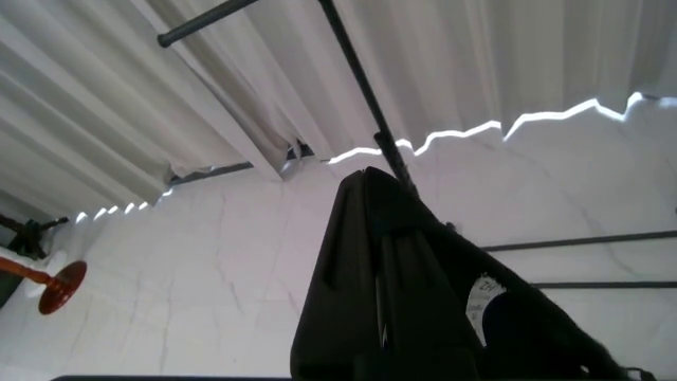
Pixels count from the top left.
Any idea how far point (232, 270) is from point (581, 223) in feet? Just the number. 5.1
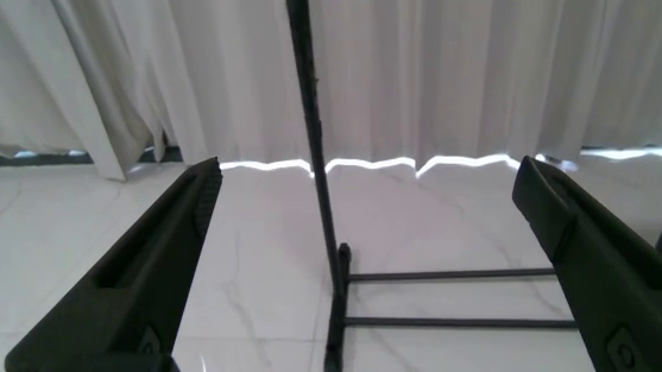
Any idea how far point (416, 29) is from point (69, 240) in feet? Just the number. 4.5
